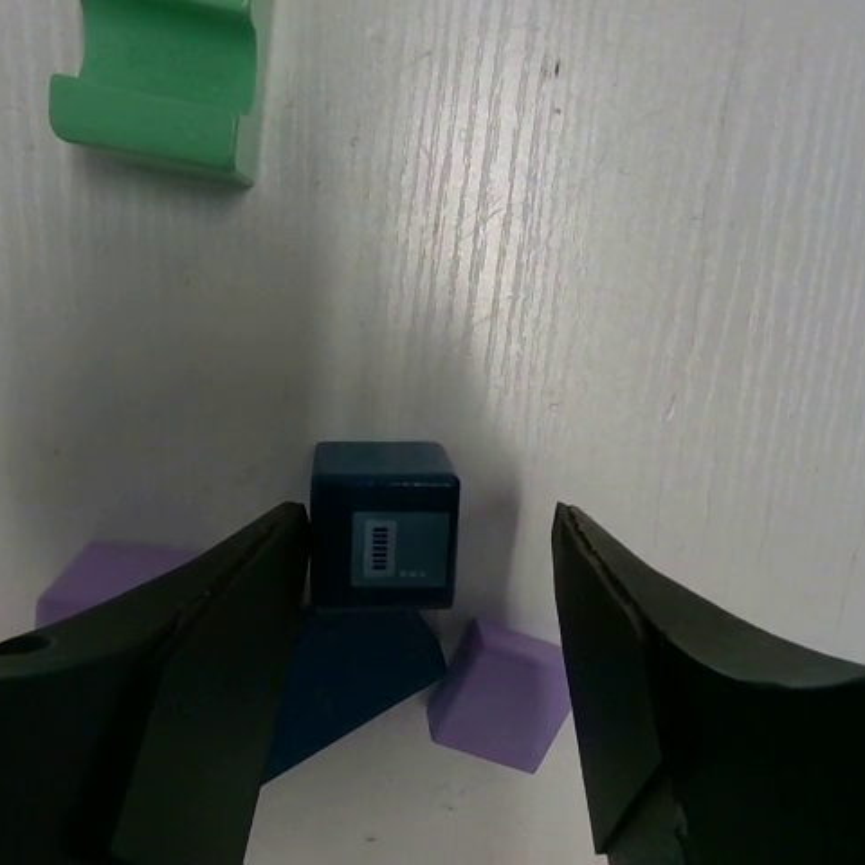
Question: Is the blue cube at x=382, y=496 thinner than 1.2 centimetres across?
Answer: No.

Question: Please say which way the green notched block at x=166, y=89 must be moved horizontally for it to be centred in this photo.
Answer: Right.

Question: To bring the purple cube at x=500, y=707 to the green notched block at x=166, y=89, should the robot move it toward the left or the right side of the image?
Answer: Left.

